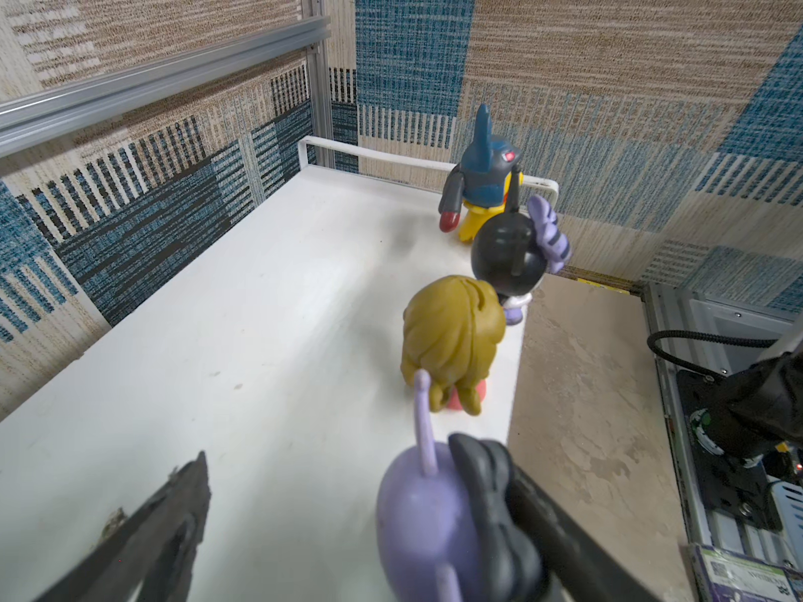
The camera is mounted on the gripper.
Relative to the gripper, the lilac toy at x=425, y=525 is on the right.
